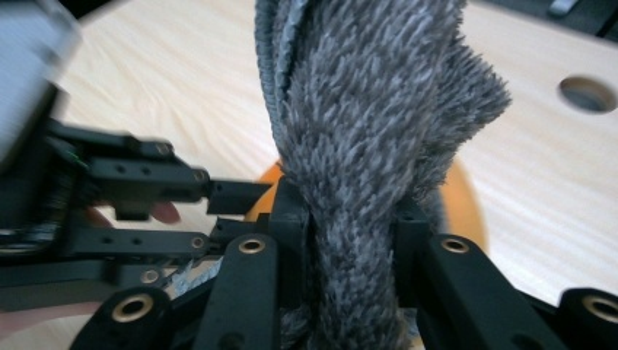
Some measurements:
Operator: How far away from the viewer does the fuzzy grey cloth located at 372,110 sit? In inches, please. Leave out the unit.
Robot: 2.9
Operator: Please tell me the depth of pixel 595,78 as seen from the camera. In inches, please. Leave out the unit.
Robot: 12.2
Operator: Can you tell how far pixel 550,171 is from the camera? In inches, please. Leave out the unit.
Robot: 10.3
Operator: Pixel 389,228 closer than 6.1 in to the lens? Write 1 for yes and 0 for no.
Robot: 1
Operator: What depth does the camera see pixel 446,264 at? In inches, please. Leave out the unit.
Robot: 2.5
